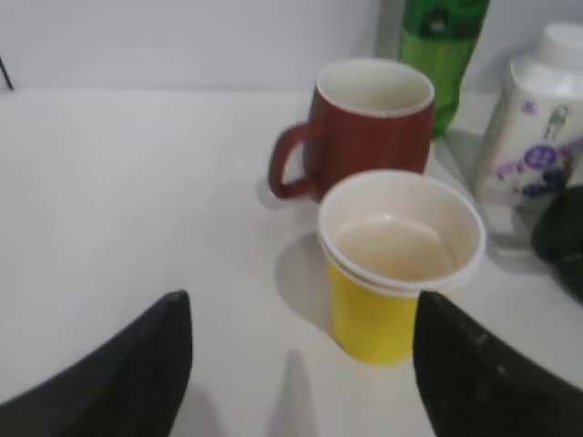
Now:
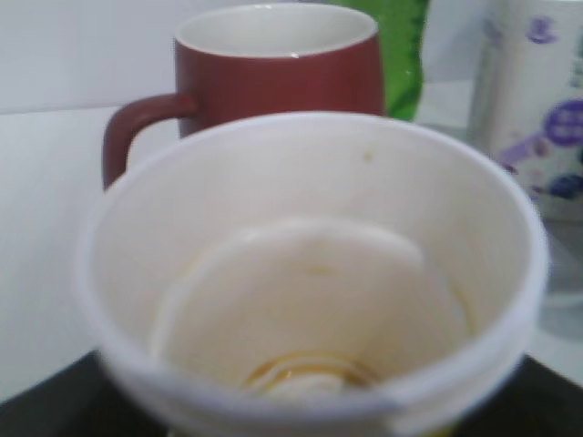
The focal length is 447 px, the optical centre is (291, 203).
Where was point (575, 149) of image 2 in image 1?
[541, 171]
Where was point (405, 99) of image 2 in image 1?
[446, 116]
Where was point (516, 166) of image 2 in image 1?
[504, 175]
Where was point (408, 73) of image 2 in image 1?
[449, 98]
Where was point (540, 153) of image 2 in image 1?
[520, 170]
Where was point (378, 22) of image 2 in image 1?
[436, 67]
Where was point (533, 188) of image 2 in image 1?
[513, 188]
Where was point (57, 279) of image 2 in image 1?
[236, 211]
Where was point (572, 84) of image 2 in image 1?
[544, 136]
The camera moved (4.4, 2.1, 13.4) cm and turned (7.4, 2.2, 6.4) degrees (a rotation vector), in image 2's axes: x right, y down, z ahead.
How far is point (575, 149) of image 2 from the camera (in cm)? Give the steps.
Match in image 1: (541, 171)
Lens distortion: small
Corrected for the turn = (541, 171) rotated by (-7.4, -2.2, -6.4) degrees = (516, 203)
Parallax in x = 516 - 575 = -59 px
Pixels from centre = 516 - 291 = 225 px
Depth = (focal length · move right - pixels from centre · move ahead) / parallax = (447 · 4.4 - 225 · 13.4) / (-59) = (1966.8 - 3015) / (-59) = -1048.2 / (-59) = 17.8 cm
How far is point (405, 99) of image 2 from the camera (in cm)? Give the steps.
Match in image 1: (446, 116)
Lens distortion: small
Corrected for the turn = (446, 116) rotated by (-7.4, -2.2, -6.4) degrees = (417, 160)
Parallax in y = 160 - 99 = 61 px
Pixels from centre = 160 - 203 = -43 px
Depth = (focal length · move down - pixels from centre · move ahead) / parallax = (447 · 2.1 - (-43) · 13.4) / 61 = (938.7 - (-576.2)) / 61 = 1514.9 / 61 = 24.8 cm
